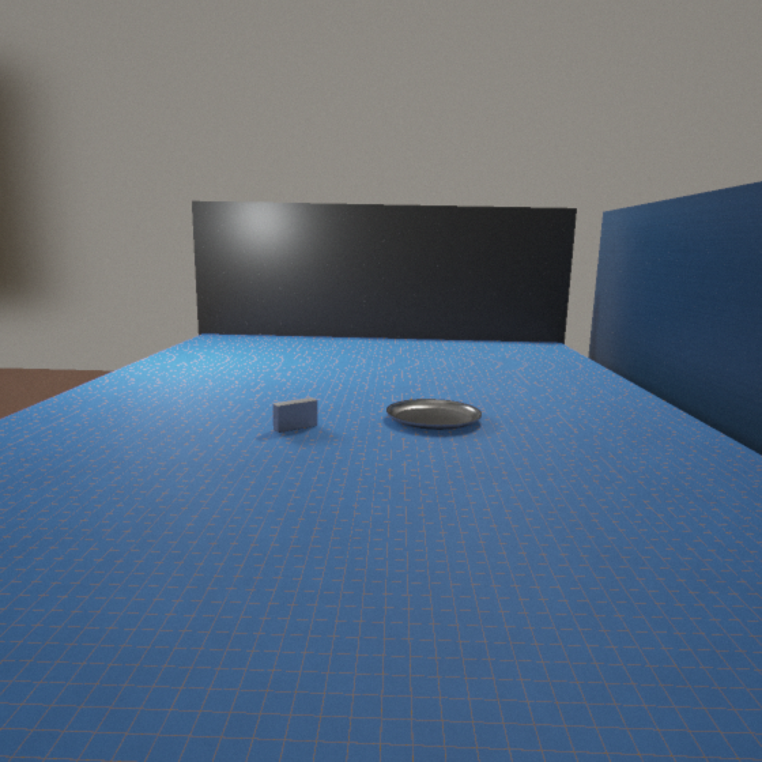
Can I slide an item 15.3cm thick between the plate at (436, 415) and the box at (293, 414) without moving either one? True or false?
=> false
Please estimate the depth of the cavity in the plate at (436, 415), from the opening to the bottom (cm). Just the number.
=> 1.0
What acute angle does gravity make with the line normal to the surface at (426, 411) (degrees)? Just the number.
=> 2
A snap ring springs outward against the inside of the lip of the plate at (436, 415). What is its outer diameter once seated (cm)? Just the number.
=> 13.8
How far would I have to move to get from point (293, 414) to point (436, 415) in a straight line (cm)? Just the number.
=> 22.3
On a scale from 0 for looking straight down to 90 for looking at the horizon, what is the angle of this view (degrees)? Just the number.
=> 77
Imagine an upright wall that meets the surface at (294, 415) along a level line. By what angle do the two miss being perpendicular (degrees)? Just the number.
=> 90
